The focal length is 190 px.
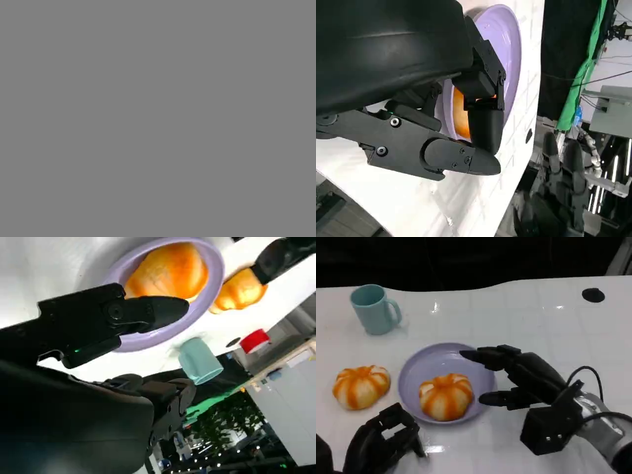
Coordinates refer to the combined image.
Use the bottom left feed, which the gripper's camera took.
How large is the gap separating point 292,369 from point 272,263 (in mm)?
1954

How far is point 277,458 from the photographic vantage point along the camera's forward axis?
3668 mm

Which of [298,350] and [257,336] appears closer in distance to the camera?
[257,336]

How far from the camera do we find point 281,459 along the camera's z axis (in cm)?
363.9

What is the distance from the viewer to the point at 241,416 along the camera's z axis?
354.3 cm

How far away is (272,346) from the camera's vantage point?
1.870 meters

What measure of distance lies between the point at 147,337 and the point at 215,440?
3.994 metres

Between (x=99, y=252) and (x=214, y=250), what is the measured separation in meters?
0.115

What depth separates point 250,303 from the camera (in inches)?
13.78

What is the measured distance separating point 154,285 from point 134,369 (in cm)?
29.5

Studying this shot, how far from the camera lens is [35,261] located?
0.158 meters

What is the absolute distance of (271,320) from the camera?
65.5 cm

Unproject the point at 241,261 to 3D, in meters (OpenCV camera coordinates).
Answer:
(0.130, -0.149, 0.299)

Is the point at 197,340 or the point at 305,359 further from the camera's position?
the point at 305,359

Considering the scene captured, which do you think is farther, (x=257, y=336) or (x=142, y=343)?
(x=257, y=336)

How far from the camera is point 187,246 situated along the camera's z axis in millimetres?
186

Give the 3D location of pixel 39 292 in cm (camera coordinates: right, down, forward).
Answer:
(-11.3, -6.2, 18.3)
